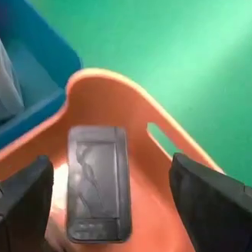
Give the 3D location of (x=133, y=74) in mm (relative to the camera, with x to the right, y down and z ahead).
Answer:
(6, -51, 250)

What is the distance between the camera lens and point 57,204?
0.195m

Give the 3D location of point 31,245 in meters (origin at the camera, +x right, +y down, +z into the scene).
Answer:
(-0.029, 0.037, 0.073)

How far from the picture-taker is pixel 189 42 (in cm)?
27.1

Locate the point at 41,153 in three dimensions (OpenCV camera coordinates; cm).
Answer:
(-6.5, 2.1, 18.3)

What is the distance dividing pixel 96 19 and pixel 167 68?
96 mm

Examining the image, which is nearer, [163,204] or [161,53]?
[163,204]

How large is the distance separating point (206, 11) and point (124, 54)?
0.358ft

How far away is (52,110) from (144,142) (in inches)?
2.69

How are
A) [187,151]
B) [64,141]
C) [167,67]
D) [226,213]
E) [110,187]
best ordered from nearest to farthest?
[226,213] < [110,187] < [187,151] < [64,141] < [167,67]

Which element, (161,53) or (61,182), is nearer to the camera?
(61,182)

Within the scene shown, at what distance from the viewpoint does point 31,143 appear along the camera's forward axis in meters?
0.164

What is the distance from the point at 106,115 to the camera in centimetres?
18.0

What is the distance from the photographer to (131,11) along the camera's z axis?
0.280 meters

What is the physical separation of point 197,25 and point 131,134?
16.5cm

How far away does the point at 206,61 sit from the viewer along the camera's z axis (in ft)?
0.867

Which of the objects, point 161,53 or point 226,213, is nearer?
point 226,213

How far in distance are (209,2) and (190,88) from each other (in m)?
0.116

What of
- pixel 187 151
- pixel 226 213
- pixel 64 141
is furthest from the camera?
pixel 64 141

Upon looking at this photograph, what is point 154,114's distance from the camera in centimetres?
15.4

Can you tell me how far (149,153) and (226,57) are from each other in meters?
0.150

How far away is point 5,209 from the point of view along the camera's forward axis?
5.7 centimetres

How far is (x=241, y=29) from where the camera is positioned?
0.284 meters
